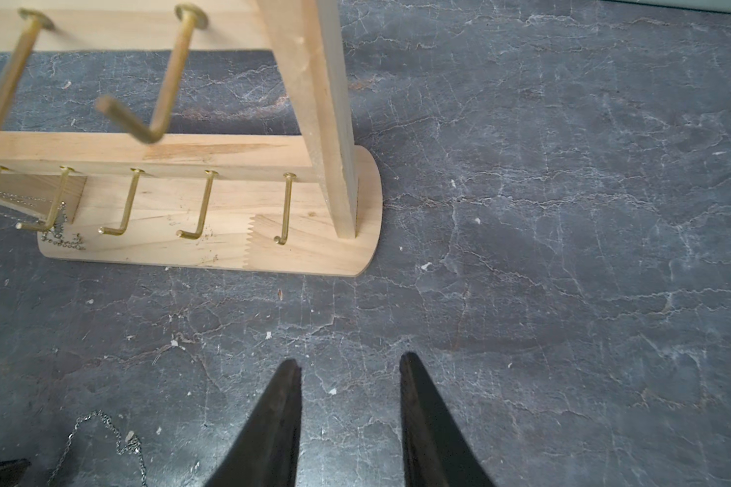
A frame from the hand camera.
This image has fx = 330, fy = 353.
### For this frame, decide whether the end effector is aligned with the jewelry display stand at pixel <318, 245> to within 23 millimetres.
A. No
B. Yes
A

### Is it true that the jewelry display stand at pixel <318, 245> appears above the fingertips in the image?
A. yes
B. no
A

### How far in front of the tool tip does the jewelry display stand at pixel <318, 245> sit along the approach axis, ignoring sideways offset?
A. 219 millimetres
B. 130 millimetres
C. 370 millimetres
B

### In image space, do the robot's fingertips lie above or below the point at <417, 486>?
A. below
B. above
B

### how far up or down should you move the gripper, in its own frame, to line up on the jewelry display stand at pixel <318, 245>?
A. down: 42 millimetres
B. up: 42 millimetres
A

